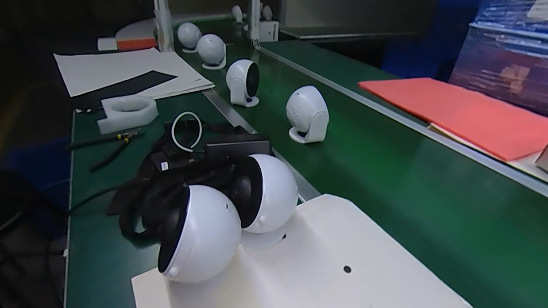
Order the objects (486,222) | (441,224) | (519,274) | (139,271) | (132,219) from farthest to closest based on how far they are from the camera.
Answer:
(441,224) → (486,222) → (519,274) → (132,219) → (139,271)

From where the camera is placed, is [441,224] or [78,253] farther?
[441,224]

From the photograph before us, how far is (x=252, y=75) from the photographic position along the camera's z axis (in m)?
0.762

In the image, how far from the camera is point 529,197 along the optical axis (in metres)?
0.977

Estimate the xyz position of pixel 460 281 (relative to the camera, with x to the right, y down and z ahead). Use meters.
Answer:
(0.757, 0.518, 1.082)

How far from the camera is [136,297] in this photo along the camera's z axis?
325 millimetres

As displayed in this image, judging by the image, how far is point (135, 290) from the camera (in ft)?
1.086

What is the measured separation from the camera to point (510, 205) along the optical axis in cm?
101.9

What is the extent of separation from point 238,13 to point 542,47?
6.216 feet

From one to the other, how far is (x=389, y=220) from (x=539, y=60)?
836 mm

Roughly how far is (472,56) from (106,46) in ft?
5.214

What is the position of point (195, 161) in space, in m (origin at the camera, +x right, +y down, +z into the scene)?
(-0.145, 0.014, 0.492)

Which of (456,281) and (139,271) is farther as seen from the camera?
(456,281)

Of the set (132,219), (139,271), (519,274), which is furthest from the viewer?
(519,274)

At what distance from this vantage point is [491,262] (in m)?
1.036

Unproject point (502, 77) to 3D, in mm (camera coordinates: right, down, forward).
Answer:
(802, -269, 934)

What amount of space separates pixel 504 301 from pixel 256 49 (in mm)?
1505

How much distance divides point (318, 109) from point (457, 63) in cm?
81.3

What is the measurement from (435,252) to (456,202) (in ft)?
0.801

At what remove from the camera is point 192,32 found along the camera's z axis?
53.10 inches

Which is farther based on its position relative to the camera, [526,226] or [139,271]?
[526,226]

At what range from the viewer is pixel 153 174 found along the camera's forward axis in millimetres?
468

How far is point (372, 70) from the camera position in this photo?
132.9 cm
